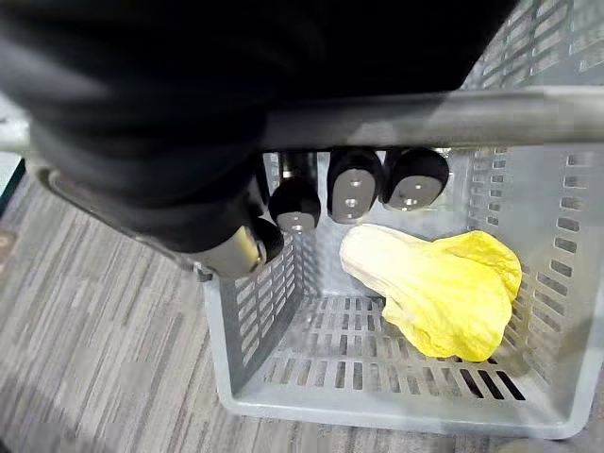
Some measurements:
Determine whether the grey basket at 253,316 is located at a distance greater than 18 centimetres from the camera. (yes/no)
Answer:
yes
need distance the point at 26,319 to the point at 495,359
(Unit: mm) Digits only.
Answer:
1389
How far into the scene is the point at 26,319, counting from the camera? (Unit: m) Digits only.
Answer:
1.018
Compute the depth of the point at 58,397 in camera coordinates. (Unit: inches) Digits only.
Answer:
33.6
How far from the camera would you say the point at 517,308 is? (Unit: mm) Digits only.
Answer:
245
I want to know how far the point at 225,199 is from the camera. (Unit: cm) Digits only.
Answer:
6.6
